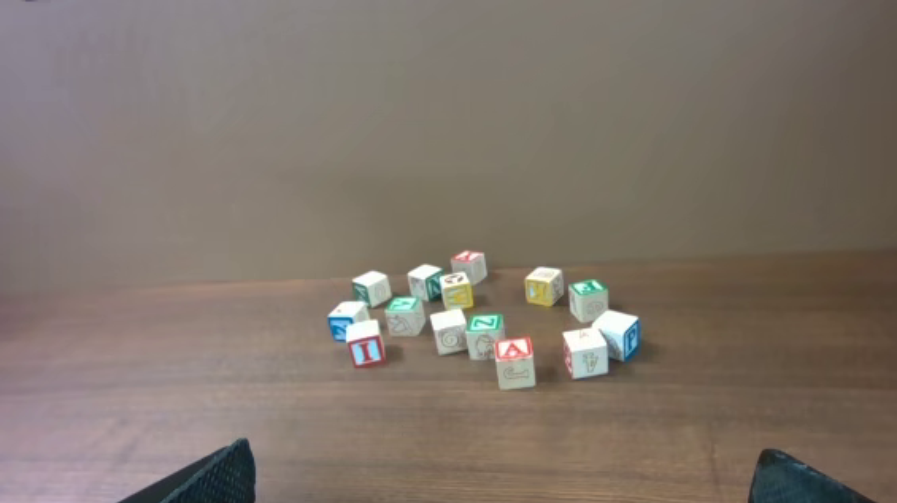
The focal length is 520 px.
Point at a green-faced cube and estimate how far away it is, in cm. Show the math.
Location: (485, 330)
Edges: (485, 314), (485, 359)
Size in pixels = 359 - 314 = 45 px
Actual size: about 4.0 cm
Depth = focal length * actual size / size in pixels = 520 * 4.0 / 45 = 46.2 cm
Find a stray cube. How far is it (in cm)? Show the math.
Location: (619, 326)
Edges: (608, 310), (633, 354)
Size in pixels = sqrt((633 - 608)^2 + (354 - 310)^2) = 51 px
Actual size: about 4.4 cm
Depth = focal length * actual size / size in pixels = 520 * 4.4 / 51 = 44.9 cm
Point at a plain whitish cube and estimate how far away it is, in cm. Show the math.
Location: (588, 359)
Edges: (584, 329), (587, 376)
Size in pixels = sqrt((587 - 584)^2 + (376 - 329)^2) = 47 px
Actual size: about 3.9 cm
Depth = focal length * actual size / size in pixels = 520 * 3.9 / 47 = 43.1 cm
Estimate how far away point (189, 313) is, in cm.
63.5
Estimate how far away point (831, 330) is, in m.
0.444
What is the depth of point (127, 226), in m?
0.693
